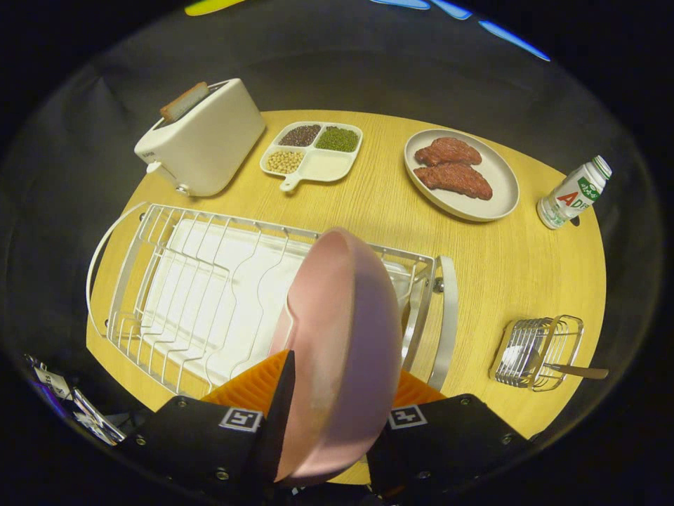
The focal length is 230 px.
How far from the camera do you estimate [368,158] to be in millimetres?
344

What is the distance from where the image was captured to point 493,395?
188mm

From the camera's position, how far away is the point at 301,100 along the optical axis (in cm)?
39.8

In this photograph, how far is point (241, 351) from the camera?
0.801 feet

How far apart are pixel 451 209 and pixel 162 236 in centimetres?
46.6

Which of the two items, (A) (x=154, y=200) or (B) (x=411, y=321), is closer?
(B) (x=411, y=321)

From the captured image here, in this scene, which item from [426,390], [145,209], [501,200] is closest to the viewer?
[426,390]

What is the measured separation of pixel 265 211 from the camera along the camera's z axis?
0.33 m

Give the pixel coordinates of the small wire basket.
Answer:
(536, 351)

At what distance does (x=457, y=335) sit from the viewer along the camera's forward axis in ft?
0.75

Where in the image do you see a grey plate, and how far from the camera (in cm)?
(486, 204), 28.3 cm

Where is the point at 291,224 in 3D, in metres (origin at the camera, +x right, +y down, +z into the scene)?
(-0.062, -0.045, 0.311)

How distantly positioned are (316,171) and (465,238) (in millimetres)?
243

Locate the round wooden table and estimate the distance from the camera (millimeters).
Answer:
[502, 274], 250 millimeters

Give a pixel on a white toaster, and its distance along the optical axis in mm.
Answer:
[203, 140], 259 mm

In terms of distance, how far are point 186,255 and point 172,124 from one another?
0.23 meters

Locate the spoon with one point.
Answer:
[576,370]

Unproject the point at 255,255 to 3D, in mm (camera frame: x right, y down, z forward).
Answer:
(-109, 3, 293)

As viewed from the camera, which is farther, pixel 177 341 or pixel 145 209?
pixel 145 209

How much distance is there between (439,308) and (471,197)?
0.19 metres

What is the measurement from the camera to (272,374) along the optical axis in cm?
10.4

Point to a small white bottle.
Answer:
(572, 194)

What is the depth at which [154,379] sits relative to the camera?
18.5 centimetres
